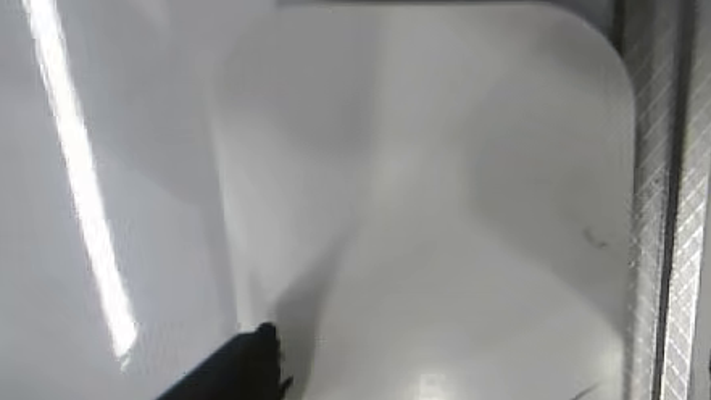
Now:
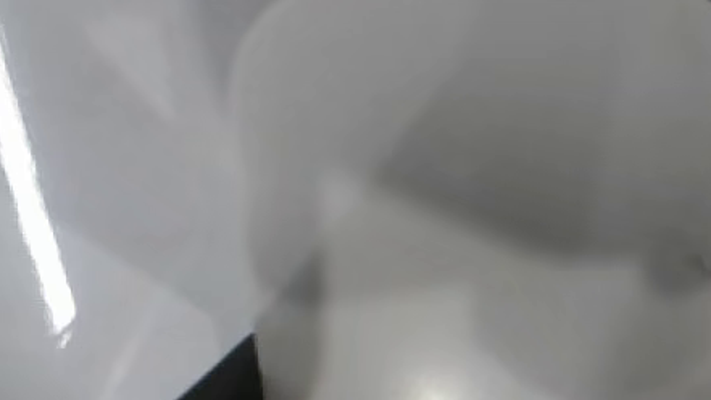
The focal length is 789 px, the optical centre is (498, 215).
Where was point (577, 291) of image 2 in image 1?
[485, 263]
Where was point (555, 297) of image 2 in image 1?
[466, 269]
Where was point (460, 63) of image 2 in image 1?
[380, 73]
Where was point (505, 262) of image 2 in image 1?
[423, 238]
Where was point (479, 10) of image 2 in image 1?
[394, 30]
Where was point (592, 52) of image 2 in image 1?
[486, 63]
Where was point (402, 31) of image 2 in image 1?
[334, 48]
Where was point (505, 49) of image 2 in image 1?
[416, 61]
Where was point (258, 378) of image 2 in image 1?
on the gripper
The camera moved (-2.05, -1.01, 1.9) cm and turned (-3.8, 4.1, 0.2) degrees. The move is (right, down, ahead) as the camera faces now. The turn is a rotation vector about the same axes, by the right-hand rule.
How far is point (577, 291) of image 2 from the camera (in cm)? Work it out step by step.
Same point in image 1: (485, 263)
Lens distortion: small
With the camera's turn undone = (485, 263) rotated by (3.8, -4.1, -0.2) degrees = (428, 211)
Shift in x = 428 - 577 = -149 px
Pixels from centre = 428 - 498 = -70 px
Depth = (focal length * move right - pixels from centre * move ahead) / shift = (789 * (-2.05) - (-70) * 1.9) / (-149) = (-1617.45 - (-133)) / (-149) = -1484.45 / (-149) = 10.0 cm
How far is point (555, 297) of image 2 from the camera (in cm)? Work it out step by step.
Same point in image 1: (466, 269)
Lens distortion: small
With the camera's turn undone = (466, 269) rotated by (3.8, -4.1, -0.2) degrees = (409, 217)
Shift in x = 409 - 555 = -146 px
Pixels from centre = 409 - 498 = -89 px
Depth = (focal length * move right - pixels from centre * move ahead) / shift = (789 * (-2.05) - (-89) * 1.9) / (-146) = (-1617.45 - (-169.1)) / (-146) = -1448.35 / (-146) = 9.9 cm
